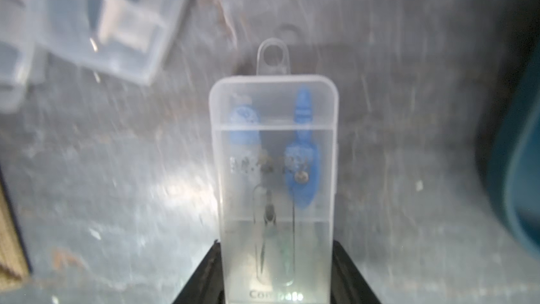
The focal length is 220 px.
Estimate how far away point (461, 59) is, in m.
0.075
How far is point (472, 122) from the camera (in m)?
0.080
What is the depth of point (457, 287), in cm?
9.7
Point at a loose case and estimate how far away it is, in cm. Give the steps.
Pixel: (74, 5)
Endpoints: (33, 12), (184, 12)
Apparent size = 184 − 33 = 151 px
Physical size ≈ 5.1 cm
Depth = focal length × physical size / apparent size = 220 × 5.1 / 151 = 7.4 cm
